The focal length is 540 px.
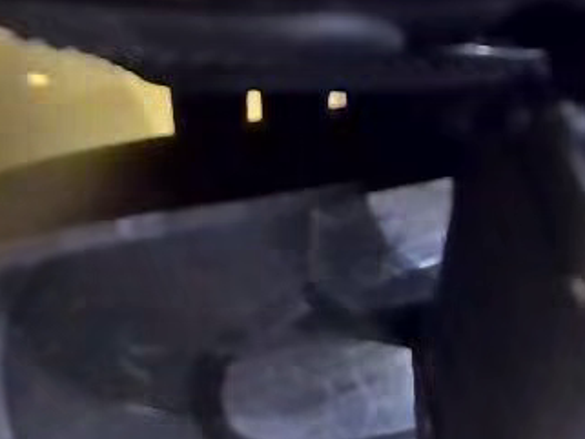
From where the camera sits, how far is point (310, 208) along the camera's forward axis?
0.246ft

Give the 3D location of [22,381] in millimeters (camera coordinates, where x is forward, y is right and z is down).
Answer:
(117, -53, 32)

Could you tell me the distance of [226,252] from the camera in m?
0.102

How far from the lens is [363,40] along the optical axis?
5.4 cm

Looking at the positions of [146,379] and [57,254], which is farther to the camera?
[146,379]

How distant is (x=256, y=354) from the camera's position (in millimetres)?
116

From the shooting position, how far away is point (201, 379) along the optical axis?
0.120 meters

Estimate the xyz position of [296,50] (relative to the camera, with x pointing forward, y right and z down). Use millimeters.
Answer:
(56, 0, -17)

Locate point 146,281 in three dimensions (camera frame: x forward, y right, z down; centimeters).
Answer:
(10.5, -2.7, 1.1)

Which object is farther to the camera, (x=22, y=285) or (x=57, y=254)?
(x=22, y=285)

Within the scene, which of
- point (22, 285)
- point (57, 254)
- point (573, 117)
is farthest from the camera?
point (22, 285)

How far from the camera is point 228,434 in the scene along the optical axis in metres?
0.130

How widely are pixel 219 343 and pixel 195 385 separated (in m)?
0.014

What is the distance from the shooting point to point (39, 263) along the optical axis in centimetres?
9.9

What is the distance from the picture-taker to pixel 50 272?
10.3cm

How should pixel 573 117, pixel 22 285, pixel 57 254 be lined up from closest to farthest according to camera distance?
1. pixel 573 117
2. pixel 57 254
3. pixel 22 285

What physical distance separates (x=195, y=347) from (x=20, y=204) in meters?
0.047

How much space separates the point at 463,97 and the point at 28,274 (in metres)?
0.080

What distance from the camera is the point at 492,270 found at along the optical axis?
0.063 meters

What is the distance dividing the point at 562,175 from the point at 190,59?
4.0 centimetres

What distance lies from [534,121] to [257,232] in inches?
2.25

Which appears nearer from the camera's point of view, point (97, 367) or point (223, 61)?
point (223, 61)
